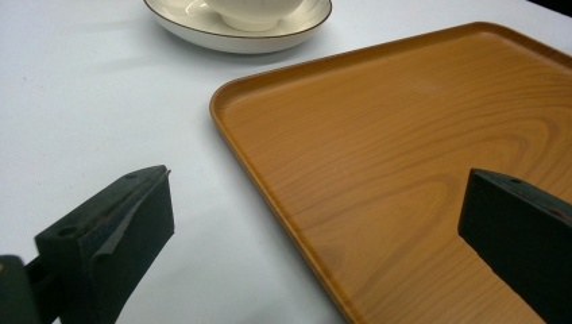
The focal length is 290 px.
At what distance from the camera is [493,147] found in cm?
27.8

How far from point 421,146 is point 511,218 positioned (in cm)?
19.7

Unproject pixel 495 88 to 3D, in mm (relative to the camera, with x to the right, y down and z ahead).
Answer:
(252, -89, 349)

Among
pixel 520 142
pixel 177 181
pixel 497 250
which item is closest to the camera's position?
pixel 497 250

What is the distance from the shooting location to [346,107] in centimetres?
28.1

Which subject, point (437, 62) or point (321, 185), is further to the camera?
point (437, 62)

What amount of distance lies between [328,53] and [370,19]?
0.15 metres

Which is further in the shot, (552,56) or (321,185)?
(552,56)

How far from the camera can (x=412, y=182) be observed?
9.20 inches

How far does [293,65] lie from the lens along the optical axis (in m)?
0.29

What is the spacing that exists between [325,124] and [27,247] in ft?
0.71

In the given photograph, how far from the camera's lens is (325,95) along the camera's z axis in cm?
28.8

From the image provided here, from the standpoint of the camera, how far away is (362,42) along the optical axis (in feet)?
1.21

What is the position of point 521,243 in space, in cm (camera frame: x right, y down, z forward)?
(6.1, 2.1, 7.6)

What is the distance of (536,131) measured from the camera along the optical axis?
303 millimetres

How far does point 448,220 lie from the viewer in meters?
0.22
